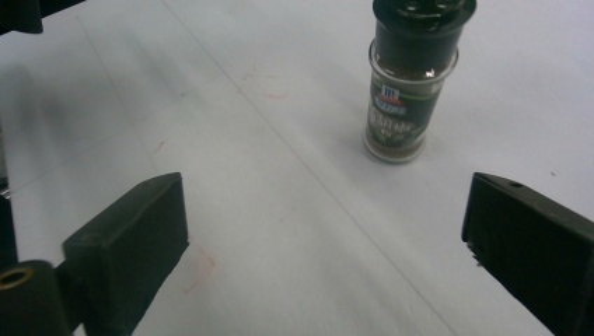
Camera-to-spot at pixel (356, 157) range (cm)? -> 21.4 centimetres
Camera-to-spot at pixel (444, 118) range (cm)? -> 22.1 centimetres
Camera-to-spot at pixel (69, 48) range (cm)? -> 33.5 centimetres
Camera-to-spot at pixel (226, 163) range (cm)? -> 22.7 centimetres
